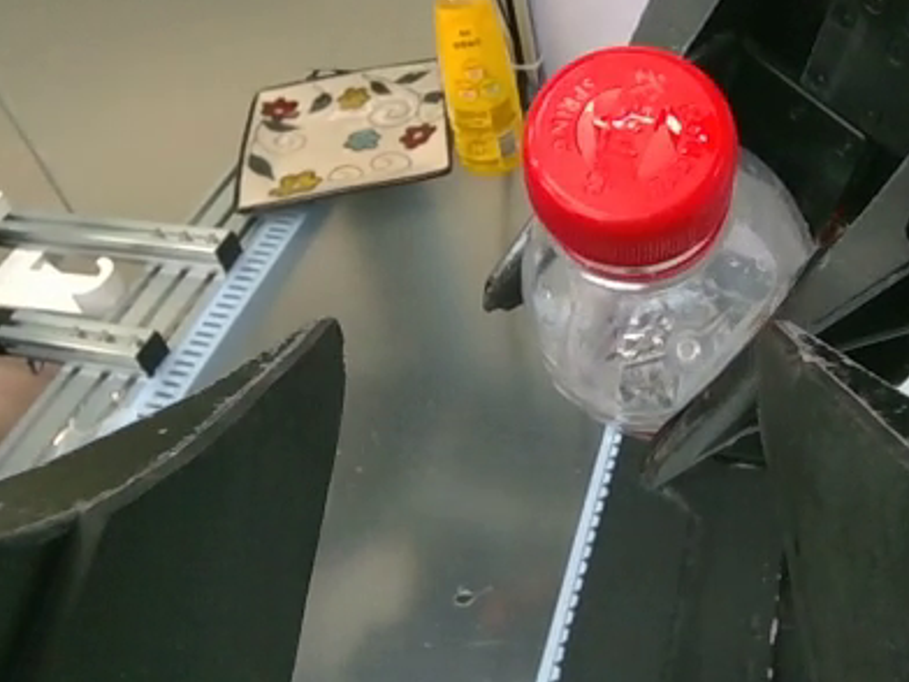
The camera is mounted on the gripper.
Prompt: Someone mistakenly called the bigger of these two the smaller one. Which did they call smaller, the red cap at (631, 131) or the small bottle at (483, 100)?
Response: The small bottle.

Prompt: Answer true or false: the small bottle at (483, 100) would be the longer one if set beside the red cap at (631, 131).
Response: True.

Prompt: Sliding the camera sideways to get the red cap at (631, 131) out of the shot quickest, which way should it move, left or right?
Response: Left.

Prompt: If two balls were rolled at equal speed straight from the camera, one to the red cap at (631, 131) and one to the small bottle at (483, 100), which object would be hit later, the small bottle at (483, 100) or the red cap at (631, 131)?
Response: The small bottle.

